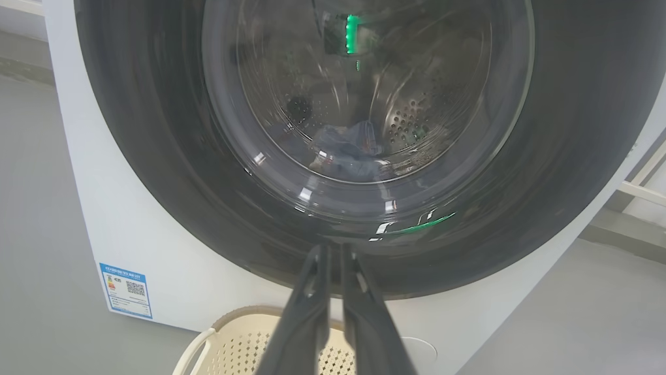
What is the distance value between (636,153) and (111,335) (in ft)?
2.389

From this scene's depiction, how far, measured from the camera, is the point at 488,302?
408mm

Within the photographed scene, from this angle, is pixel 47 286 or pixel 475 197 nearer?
pixel 475 197

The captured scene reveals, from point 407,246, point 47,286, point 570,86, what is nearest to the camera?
point 570,86

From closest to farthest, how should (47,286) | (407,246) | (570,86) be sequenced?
(570,86) < (407,246) < (47,286)

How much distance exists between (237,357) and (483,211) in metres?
0.415

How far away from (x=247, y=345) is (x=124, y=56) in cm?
41.2

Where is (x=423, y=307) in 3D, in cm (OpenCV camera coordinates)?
(12.7, 16.9, 43.3)

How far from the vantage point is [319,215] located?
40.3 centimetres

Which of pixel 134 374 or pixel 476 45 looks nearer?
pixel 476 45

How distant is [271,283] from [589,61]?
0.411 meters

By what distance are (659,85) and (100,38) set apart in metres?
0.434

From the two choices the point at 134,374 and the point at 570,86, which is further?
the point at 134,374

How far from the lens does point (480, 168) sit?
346 millimetres

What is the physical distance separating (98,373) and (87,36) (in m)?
0.459

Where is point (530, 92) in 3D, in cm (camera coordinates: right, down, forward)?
(18.4, -8.9, 29.6)

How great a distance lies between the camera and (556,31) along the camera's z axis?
26.2 centimetres

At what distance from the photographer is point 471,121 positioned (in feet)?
1.127

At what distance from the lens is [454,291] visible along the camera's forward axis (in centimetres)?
41.0

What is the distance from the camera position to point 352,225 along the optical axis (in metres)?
0.400

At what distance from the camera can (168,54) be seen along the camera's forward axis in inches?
12.19

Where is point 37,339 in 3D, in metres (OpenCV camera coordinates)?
(-0.443, 0.226, 0.453)

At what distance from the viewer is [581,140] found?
0.278 meters
